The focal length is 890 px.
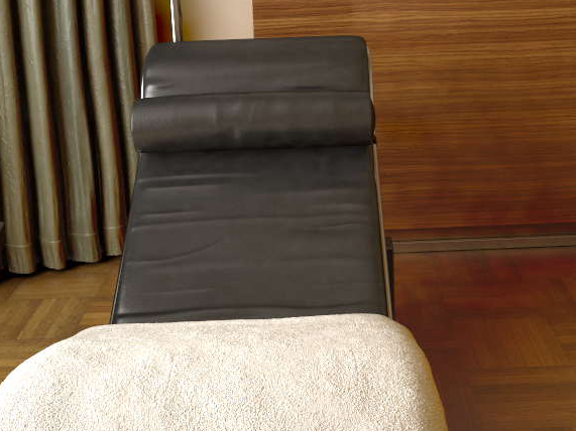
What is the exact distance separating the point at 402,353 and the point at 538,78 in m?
1.71

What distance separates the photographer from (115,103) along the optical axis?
117 inches

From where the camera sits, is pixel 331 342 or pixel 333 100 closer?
pixel 331 342

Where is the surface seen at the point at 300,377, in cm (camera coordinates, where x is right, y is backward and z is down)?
(2, -125, 22)

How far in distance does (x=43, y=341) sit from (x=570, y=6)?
1.83 meters

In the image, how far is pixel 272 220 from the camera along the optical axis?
2.02 m

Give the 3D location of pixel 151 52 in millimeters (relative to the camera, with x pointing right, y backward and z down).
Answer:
(-348, -2258, -413)

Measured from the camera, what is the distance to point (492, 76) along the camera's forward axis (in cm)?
276

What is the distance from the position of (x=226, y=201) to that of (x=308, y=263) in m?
0.26

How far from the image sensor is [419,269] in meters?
2.85

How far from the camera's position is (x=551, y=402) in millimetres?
2104

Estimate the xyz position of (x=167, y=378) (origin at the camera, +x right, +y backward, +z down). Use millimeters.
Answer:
(-162, -1272, 217)

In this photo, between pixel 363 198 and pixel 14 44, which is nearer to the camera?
pixel 363 198

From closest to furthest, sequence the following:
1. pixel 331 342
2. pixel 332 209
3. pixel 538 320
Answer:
pixel 331 342 < pixel 332 209 < pixel 538 320

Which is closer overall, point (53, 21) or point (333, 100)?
point (333, 100)

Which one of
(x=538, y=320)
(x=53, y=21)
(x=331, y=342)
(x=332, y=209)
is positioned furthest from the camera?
(x=53, y=21)

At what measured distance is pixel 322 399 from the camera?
121 centimetres

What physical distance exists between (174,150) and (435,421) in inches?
43.5

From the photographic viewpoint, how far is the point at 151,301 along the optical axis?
1901mm

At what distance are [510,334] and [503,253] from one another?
563 mm

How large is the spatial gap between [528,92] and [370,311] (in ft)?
4.07

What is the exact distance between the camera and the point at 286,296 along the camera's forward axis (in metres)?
1.89

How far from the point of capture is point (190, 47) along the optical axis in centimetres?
226
